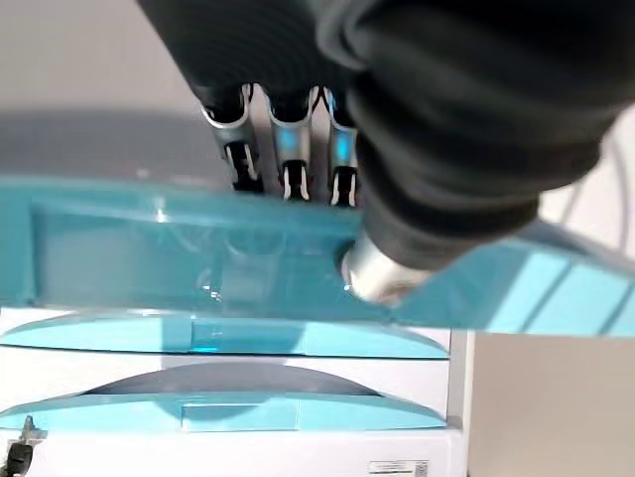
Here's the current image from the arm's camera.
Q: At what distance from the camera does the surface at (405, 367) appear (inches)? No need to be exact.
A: The surface at (405, 367) sits about 9 inches away.
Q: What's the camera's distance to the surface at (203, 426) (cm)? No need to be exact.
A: About 22 centimeters.
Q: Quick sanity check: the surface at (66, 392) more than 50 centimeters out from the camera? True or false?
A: False
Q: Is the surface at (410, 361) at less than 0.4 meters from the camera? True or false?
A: True
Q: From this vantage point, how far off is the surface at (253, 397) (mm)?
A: Approximately 221 millimeters.
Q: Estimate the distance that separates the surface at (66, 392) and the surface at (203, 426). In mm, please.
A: Roughly 97 millimeters in a straight line.
